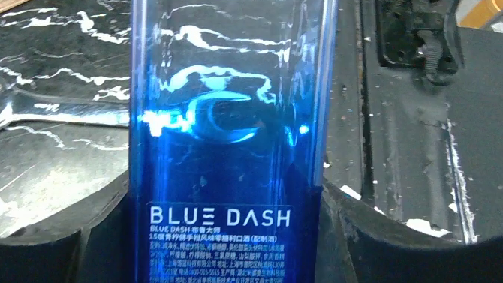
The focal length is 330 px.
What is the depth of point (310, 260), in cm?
7.6
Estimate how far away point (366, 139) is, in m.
0.259
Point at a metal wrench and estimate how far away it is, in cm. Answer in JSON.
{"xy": [14, 104], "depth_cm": 24.4}
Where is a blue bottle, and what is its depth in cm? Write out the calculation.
Pixel: (233, 8)
Edges: (130, 125), (324, 128)
Size in pixels = √((324 − 130)² + (128 − 125)²) = 194 px
Actual size ≈ 5.3 cm
Distance = focal length × actual size ÷ size in pixels = 330 × 5.3 ÷ 194 = 9.0 cm
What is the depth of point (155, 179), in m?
0.088
